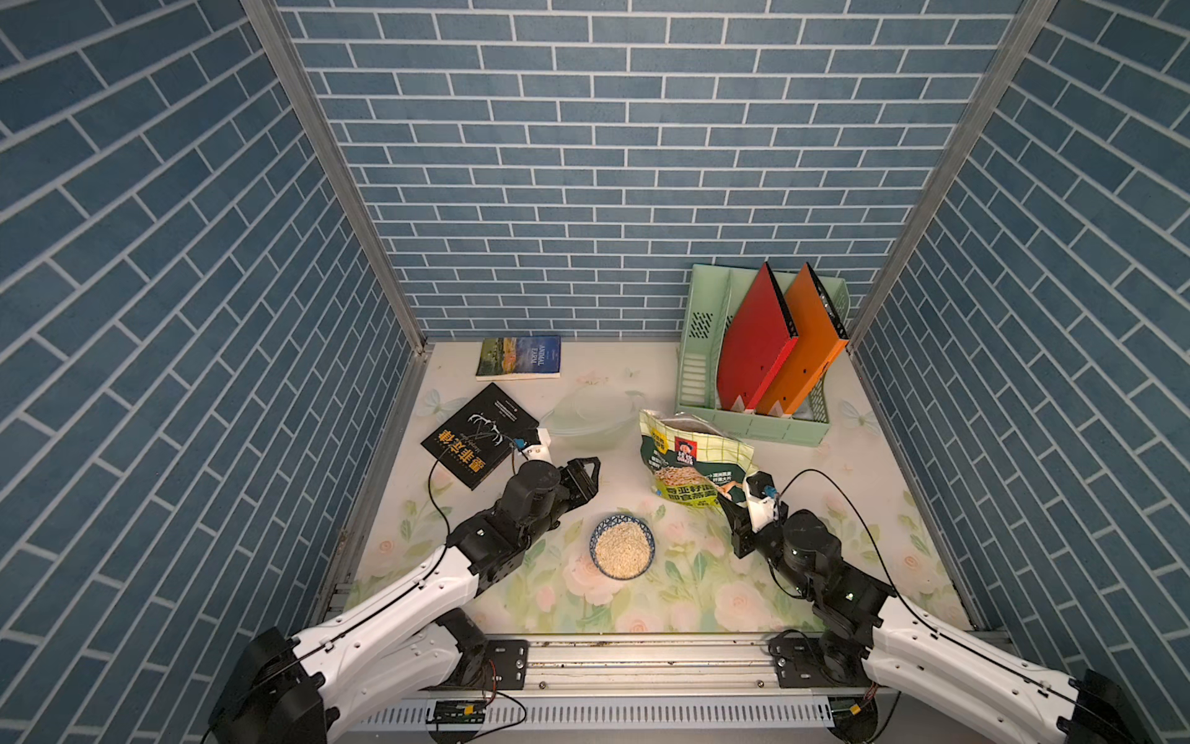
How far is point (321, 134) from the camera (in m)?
0.839
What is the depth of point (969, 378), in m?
0.861
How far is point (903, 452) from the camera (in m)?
1.070
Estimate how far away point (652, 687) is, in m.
0.736
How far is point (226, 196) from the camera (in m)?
0.655
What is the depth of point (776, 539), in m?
0.686
